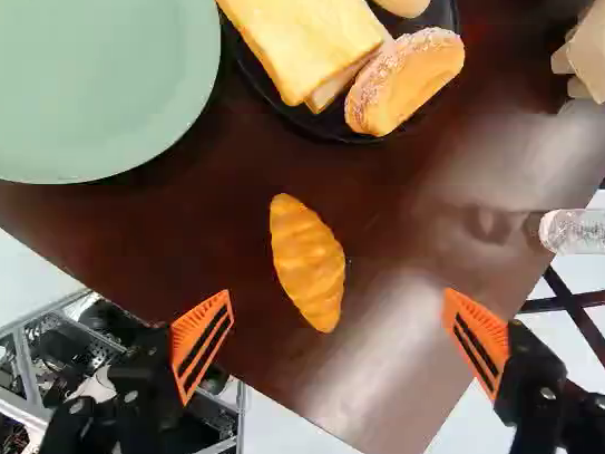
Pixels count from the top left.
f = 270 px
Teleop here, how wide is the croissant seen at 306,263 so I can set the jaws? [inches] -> About 2.6 in, judging by the image.
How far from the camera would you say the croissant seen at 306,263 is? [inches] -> Roughly 9.5 in.
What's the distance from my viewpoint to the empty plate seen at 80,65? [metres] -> Estimated at 0.212 m.
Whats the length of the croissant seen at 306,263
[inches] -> About 4.9 in.
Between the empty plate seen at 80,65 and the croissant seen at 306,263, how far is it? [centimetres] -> Roughly 24.9 cm.
